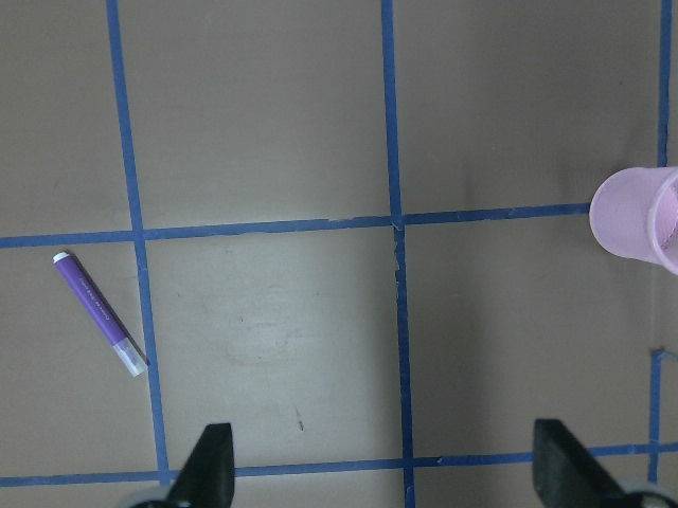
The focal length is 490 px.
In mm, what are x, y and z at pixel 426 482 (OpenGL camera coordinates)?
(84, -225, -488)

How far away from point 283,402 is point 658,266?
378 millimetres

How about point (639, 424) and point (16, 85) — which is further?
point (639, 424)

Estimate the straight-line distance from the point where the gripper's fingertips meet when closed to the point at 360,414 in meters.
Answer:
0.33

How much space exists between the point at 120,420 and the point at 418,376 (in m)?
0.30

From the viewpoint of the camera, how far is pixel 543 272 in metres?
0.46

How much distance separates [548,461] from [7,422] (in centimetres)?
53.3

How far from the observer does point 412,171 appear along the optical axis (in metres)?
0.45

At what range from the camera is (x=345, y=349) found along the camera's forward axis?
471 millimetres

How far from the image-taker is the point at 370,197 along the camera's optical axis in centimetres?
45.2

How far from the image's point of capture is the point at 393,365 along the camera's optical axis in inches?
18.63

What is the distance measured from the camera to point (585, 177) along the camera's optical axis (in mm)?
448

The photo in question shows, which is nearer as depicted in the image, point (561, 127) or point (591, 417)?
point (561, 127)

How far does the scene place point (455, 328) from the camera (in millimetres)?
468

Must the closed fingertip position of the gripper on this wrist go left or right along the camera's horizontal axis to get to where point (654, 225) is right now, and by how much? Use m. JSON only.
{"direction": "right", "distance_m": 0.213}

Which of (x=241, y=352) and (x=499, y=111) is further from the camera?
(x=241, y=352)

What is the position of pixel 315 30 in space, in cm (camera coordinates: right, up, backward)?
(-2.4, 20.0, -43.4)

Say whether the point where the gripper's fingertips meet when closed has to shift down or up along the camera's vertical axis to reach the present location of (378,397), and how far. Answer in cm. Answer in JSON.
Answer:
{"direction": "down", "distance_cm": 8.0}

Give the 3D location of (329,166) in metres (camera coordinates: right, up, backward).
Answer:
(-0.011, 0.082, -0.449)

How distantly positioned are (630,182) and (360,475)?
0.36m

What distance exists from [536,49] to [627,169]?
13.4 centimetres

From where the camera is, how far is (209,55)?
1.435 feet

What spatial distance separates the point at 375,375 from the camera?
0.47m

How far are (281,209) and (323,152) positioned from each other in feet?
0.21

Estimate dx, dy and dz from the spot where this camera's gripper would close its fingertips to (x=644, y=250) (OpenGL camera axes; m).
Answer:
(0.218, 0.062, -0.213)
